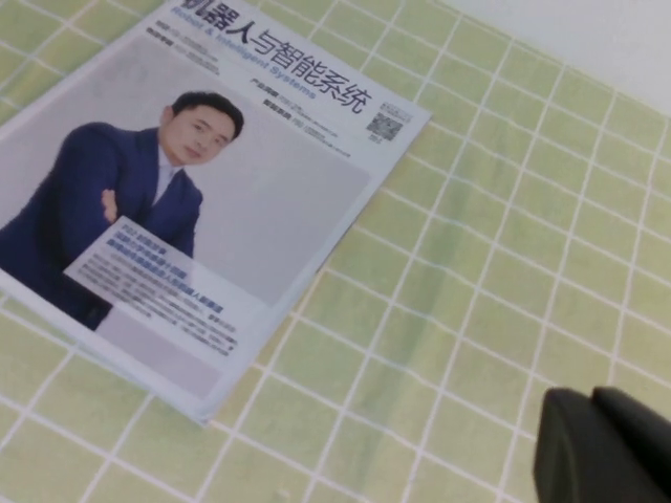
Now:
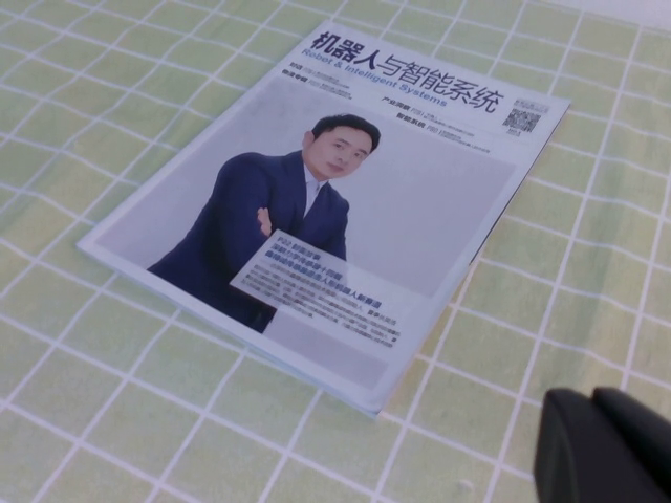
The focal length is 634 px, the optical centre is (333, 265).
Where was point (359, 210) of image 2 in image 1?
[213, 203]
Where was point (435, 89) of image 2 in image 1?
[306, 78]
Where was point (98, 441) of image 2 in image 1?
out of view
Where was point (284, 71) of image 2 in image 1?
[149, 30]
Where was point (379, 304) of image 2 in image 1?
[220, 309]
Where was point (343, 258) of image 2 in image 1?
[190, 255]
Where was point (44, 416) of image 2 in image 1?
out of view
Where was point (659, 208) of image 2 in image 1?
[494, 233]
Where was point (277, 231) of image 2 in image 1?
[122, 217]
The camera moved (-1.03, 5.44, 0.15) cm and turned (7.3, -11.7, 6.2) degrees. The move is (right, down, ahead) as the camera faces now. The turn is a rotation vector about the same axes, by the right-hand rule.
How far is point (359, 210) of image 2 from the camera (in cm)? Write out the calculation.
Same point in image 1: (213, 203)
Lens distortion: small
With the camera's turn undone = (213, 203) rotated by (-7.3, 11.7, -6.2) degrees = (342, 291)
Parallax in y = 291 - 210 = 81 px
Pixels from centre = 291 - 265 = 26 px
Depth = (focal length · move down - pixels from centre · move ahead) / parallax = (634 · 5.44 - 26 · 0.15) / 81 = (3448.96 - 3.9) / 81 = 3445.06 / 81 = 42.5 cm
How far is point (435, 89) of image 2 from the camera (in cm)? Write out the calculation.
Same point in image 1: (306, 78)
Lens distortion: small
With the camera's turn undone = (306, 78) rotated by (-7.3, 11.7, -6.2) degrees = (420, 159)
Parallax in y = 159 - 89 = 70 px
Pixels from centre = 159 - 265 = -106 px
Depth = (focal length · move down - pixels from centre · move ahead) / parallax = (634 · 5.44 - (-106) · 0.15) / 70 = (3448.96 - (-15.9)) / 70 = 3464.86 / 70 = 49.5 cm
